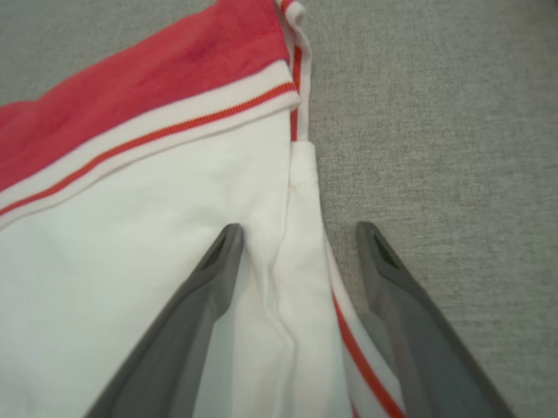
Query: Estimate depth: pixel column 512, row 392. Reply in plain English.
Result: Depth: 3.0 inches.
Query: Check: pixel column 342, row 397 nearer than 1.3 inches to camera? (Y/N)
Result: N
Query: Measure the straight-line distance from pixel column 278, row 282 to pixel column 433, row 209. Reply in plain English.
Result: ~2.3 inches
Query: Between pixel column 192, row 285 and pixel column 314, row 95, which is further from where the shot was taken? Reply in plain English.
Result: Pixel column 314, row 95, by depth.
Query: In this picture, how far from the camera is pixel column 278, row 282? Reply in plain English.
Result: Roughly 3.6 inches.
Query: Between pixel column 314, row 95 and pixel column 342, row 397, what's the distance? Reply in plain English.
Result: It comes to 4.2 inches.
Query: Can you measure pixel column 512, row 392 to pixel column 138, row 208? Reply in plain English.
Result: 5.2 inches
